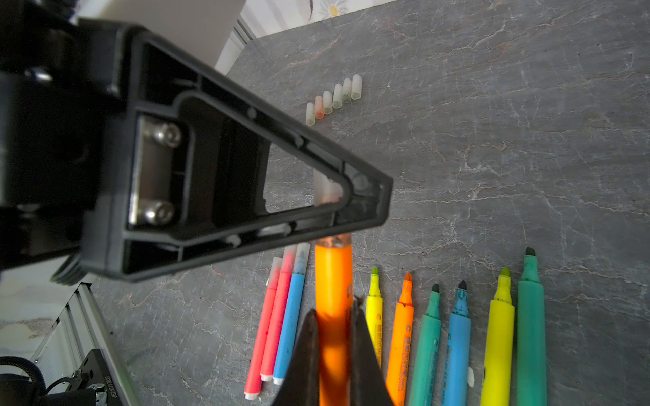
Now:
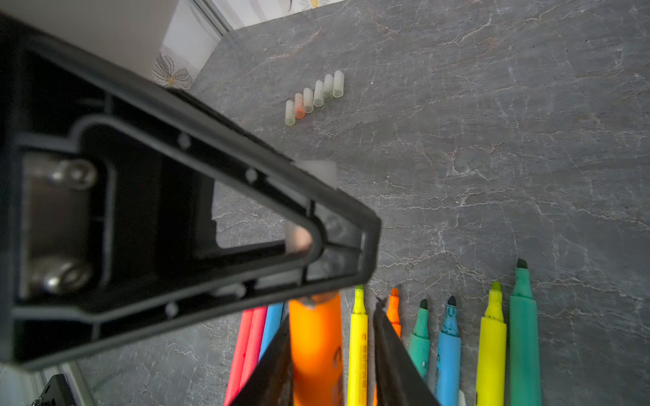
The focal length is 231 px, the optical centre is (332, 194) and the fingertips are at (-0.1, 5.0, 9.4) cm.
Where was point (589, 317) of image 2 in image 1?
[595, 301]
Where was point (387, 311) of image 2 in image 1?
[401, 294]
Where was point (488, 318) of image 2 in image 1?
[497, 301]
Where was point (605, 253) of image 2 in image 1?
[612, 242]
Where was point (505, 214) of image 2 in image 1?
[515, 207]
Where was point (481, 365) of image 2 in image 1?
[489, 343]
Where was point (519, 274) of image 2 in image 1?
[528, 261]
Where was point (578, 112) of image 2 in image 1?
[588, 111]
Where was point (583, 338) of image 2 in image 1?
[588, 321]
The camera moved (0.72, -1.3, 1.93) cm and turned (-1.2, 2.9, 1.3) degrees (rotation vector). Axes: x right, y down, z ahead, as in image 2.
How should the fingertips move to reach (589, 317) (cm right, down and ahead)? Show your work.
In image 1: (595, 301)
Lens distortion: small
With the camera's turn undone = (595, 301) rotated by (1.2, -2.9, -1.3) degrees = (570, 284)
Shift in y = 284 - 317 = -33 px
Pixels from centre = 284 - 194 = 90 px
Depth = (focal length * move down - pixels from centre * move ahead) / shift = (231 * (-1.3) - 90 * 1.93) / (-33) = (-300.3 - 173.7) / (-33) = -474 / (-33) = 14.4 cm
Right of the camera: about 16.1 cm
Down from the camera: about 7.3 cm
From the fingertips = (right, down, depth) - fingertips = (16.1, 7.3, 14.4) - (-0.1, 5.0, 9.4) = (16.2, 2.3, 5.0) cm
Between the fingers? no
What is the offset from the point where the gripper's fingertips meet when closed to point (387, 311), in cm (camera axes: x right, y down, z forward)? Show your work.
In image 1: (401, 294)
Lens distortion: small
With the camera's turn undone = (401, 294) rotated by (1.2, -2.9, -1.3) degrees = (390, 286)
Shift in y = 286 - 311 = -25 px
Pixels from centre = 286 - 194 = 92 px
Depth = (focal length * move down - pixels from centre * move ahead) / shift = (231 * (-1.3) - 92 * 1.93) / (-25) = (-300.3 - 177.56) / (-25) = -477.86 / (-25) = 19.1 cm
Right of the camera: about 4.5 cm
Down from the camera: about 9.1 cm
From the fingertips = (right, down, depth) - fingertips = (4.5, 9.1, 19.1) - (-0.1, 5.0, 9.4) = (4.6, 4.1, 9.7) cm
Between the fingers? no
